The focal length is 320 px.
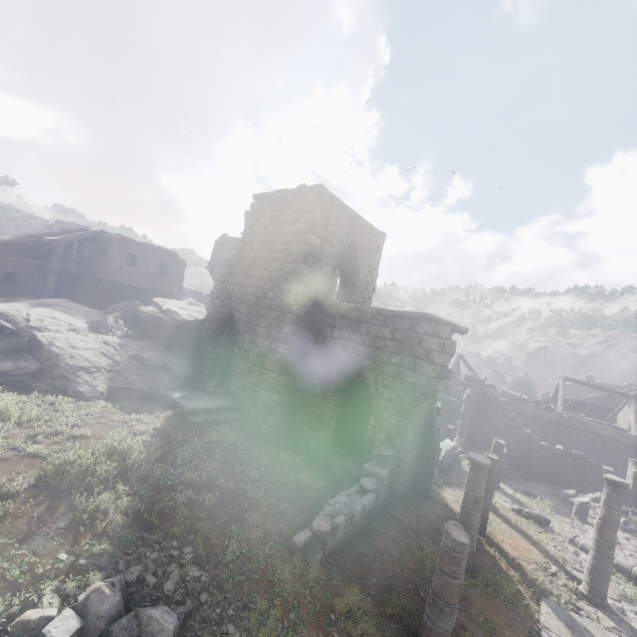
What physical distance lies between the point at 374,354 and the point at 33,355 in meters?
12.7

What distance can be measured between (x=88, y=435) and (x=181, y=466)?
2.84 meters

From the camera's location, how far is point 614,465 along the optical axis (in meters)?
23.7

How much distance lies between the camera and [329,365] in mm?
12773

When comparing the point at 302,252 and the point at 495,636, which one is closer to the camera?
the point at 495,636

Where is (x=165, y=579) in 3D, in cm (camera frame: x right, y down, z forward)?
(-285, 487, 594)

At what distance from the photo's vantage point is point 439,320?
10375 mm

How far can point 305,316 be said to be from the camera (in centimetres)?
1337

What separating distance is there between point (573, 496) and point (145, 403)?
23.2 meters

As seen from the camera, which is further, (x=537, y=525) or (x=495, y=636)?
(x=537, y=525)

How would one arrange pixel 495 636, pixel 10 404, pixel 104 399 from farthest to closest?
pixel 104 399, pixel 10 404, pixel 495 636

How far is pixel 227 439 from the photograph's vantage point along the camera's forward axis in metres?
11.0

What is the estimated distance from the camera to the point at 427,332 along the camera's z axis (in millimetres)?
10570

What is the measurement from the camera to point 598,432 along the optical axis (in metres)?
24.4

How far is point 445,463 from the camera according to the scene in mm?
18516

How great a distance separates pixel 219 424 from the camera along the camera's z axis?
12.7 m

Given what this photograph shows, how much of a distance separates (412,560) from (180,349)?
1385cm

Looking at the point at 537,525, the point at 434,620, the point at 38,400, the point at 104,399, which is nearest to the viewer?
the point at 434,620

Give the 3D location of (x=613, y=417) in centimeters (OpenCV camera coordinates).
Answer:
(2754, 924, 2972)

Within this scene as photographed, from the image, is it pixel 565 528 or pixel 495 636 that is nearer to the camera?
pixel 495 636

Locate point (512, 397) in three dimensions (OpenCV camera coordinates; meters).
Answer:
(17.43, 7.12, 28.67)

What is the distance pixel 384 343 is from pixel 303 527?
244 inches

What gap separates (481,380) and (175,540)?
22564mm
